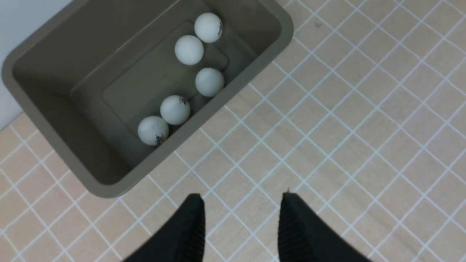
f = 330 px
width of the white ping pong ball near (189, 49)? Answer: 4.0cm
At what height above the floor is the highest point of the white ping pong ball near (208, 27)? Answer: 4.5cm
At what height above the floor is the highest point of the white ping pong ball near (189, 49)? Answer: 4.3cm
